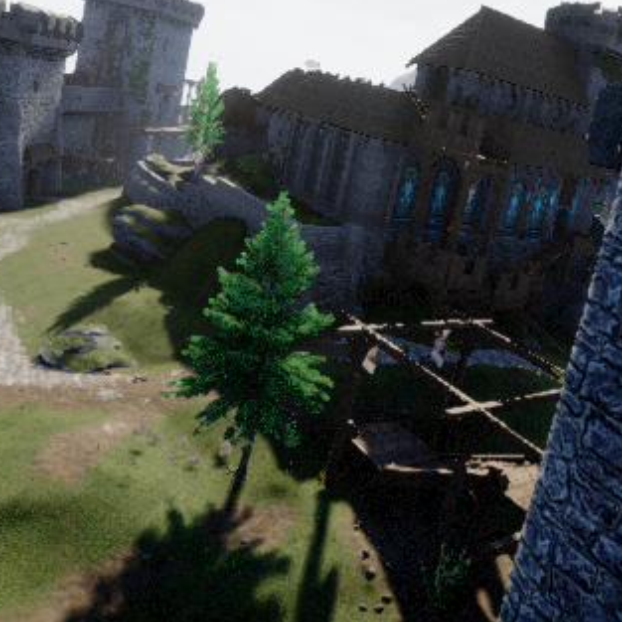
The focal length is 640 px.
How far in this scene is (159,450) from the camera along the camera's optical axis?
91.3 feet

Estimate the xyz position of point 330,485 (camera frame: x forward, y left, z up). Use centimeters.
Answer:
(2622, -103, -650)

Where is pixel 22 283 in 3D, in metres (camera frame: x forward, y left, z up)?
(44.24, 17.79, 2.31)

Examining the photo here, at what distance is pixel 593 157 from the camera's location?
45.2ft

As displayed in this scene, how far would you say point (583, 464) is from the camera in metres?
8.20

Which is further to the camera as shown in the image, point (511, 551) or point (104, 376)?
point (104, 376)

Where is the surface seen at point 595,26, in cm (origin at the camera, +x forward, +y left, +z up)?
(4966, -2496, 2501)

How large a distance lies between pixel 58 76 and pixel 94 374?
4161 centimetres

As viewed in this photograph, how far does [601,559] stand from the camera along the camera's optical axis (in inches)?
317

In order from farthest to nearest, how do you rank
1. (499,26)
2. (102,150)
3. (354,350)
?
(102,150)
(499,26)
(354,350)

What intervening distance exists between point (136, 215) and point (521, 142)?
30855 mm

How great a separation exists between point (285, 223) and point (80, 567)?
12.2 m

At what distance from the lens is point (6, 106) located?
187 feet

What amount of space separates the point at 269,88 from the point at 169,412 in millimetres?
37295

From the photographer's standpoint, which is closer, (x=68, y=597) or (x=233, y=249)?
(x=68, y=597)

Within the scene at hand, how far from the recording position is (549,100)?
160 feet

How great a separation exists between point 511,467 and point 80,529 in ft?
46.9

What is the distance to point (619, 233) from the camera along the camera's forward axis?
7.57 metres

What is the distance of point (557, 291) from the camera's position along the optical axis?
172 feet

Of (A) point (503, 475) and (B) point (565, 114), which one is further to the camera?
(B) point (565, 114)

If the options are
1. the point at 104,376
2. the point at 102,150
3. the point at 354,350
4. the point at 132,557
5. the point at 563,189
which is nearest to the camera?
the point at 132,557

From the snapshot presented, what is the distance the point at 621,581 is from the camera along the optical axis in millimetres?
7841

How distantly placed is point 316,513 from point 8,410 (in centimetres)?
1426
